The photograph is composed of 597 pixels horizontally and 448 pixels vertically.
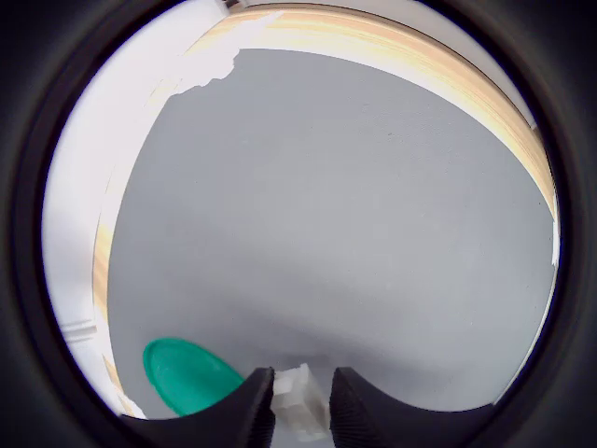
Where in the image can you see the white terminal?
(297, 399)

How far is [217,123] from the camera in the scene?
0.12m

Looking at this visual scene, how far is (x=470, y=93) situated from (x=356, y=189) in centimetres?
12.0

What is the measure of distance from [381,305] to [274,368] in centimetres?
5.8

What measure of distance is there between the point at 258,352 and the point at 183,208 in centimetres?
8.0

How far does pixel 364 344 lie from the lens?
10.5 centimetres

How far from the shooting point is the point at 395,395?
9.9cm

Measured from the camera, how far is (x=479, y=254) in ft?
0.32

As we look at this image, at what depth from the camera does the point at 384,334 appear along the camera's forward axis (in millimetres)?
104

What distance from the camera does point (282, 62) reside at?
12.2cm

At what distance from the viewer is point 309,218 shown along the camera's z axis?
11.2 cm

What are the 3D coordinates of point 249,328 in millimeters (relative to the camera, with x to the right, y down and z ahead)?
(-24, 45, 113)

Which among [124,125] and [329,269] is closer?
[329,269]

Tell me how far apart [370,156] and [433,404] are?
0.15 m

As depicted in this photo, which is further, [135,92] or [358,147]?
[135,92]

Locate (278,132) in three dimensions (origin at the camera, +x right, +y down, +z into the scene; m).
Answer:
(-0.011, -0.047, 0.117)

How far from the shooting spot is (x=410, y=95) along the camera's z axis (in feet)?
0.36
